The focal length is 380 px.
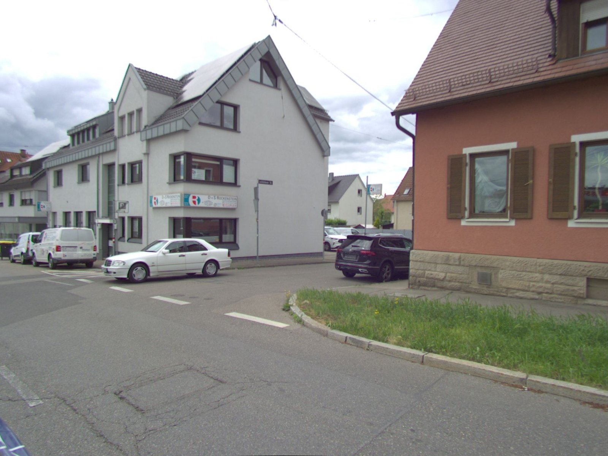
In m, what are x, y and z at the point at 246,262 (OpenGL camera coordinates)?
(-2.89, -1.69, -18.77)

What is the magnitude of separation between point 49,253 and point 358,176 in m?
46.1

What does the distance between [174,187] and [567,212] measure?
50.4 ft

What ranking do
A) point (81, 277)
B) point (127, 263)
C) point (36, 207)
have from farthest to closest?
point (36, 207) → point (81, 277) → point (127, 263)

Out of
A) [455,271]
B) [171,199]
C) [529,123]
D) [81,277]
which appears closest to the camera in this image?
[529,123]

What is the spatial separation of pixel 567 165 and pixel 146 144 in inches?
710

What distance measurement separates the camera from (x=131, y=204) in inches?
821

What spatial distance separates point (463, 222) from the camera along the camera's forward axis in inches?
364

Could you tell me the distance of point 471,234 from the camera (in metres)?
9.14

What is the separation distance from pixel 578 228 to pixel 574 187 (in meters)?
0.80

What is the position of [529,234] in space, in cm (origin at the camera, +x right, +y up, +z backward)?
(481, -14, -836)

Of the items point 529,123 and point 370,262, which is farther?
point 370,262

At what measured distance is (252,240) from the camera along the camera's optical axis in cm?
2029

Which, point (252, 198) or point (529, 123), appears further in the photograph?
point (252, 198)

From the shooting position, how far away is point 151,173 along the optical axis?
19.3 m

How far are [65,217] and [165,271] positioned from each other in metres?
21.4

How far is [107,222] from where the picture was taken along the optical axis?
23579 mm

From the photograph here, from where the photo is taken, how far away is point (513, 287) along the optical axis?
27.9 feet

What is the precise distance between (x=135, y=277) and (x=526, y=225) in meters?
10.9

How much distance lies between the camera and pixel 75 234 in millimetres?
17530

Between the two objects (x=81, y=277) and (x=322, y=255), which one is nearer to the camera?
(x=81, y=277)

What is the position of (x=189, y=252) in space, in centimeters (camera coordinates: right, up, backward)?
(-406, -82, -1323)

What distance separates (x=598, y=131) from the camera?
24.9 ft
